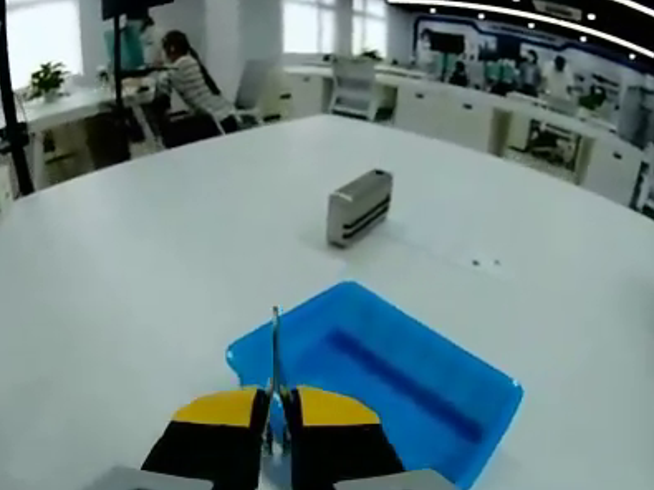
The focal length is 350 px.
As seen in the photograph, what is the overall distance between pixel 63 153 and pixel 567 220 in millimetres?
3612

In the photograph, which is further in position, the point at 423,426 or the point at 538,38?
the point at 538,38

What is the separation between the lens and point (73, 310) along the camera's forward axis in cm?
27.6

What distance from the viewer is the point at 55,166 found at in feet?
8.225

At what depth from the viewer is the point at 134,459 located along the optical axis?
174 millimetres

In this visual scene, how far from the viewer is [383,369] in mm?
265

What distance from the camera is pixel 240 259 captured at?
384 mm

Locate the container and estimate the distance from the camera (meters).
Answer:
(403, 378), 0.257 meters

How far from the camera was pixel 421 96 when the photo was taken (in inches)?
95.98

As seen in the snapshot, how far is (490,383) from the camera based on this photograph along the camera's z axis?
207 mm

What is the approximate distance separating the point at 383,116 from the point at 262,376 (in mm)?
2902

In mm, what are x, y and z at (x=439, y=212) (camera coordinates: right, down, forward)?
(177, -47, 524)

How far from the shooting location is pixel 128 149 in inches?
66.54

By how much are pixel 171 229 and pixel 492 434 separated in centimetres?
42.0

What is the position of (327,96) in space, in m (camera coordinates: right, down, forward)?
(0.028, -1.329, 2.949)

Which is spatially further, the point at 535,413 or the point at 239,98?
the point at 239,98

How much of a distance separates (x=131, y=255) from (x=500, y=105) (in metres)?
2.677

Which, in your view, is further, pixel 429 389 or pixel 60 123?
pixel 60 123

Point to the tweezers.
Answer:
(274, 363)
